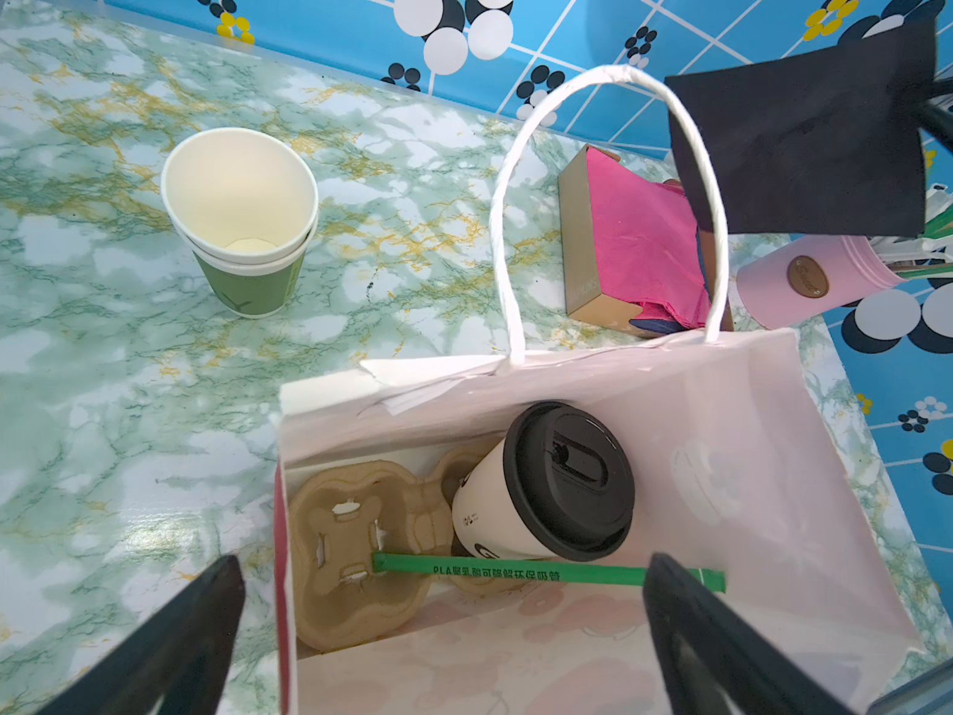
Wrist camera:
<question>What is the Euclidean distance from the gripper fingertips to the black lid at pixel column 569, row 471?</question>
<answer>16.0 cm</answer>
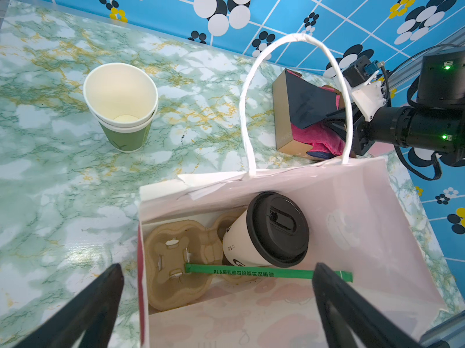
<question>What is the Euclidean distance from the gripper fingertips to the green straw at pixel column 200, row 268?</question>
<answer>21.3 cm</answer>
